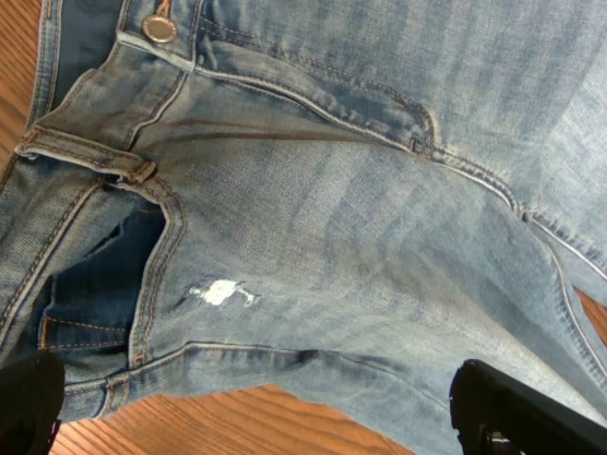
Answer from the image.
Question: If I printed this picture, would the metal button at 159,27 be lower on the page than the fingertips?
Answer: No

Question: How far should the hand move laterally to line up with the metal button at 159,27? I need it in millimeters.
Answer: Left by 54 mm

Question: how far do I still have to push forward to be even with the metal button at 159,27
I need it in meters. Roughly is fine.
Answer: Roughly 0.18 m

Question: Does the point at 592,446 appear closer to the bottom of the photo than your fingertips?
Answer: Yes

